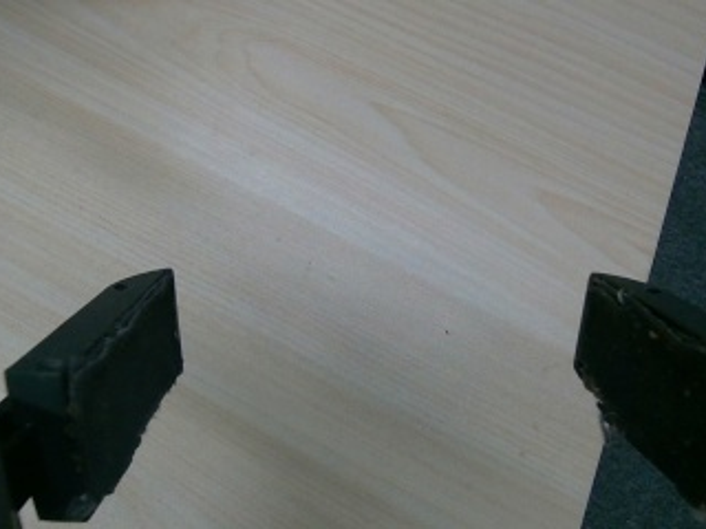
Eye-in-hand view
Question: Is the surface at 702,122 in excess of 3 meters from the lens? Yes or no?
Answer: no

Question: distance the surface at 702,122 and the surface at 1,51
Report lengths in m. Digits only.
Answer: 1.52

Question: What's the distance from my viewpoint to the surface at 1,51 in m? Digits only.
Answer: 0.21

Question: What distance separates the surface at 680,336 from the surface at 175,366 in m? Digits only.
Answer: 0.09

Question: distance camera the surface at 175,366
Report lengths in m. Digits only.
Answer: 0.09

